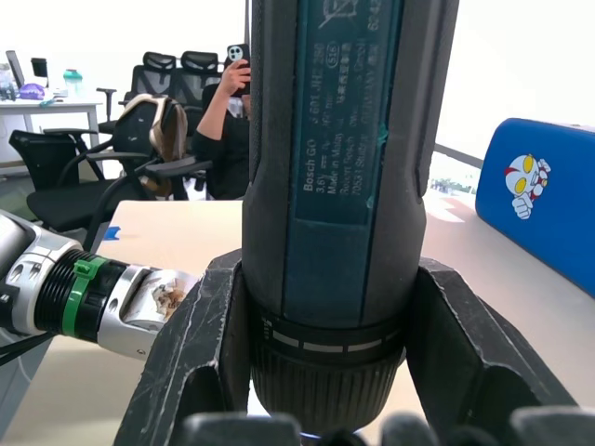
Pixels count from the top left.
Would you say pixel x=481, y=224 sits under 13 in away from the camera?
No
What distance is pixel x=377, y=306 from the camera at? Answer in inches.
It's roughly 2.7 in from the lens.
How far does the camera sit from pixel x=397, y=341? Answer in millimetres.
It's about 78 mm away.
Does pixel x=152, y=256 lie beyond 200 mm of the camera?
Yes
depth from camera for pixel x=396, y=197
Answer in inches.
2.4 in, roughly.
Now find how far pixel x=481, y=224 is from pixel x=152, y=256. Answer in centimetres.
Estimated: 56.1 cm.
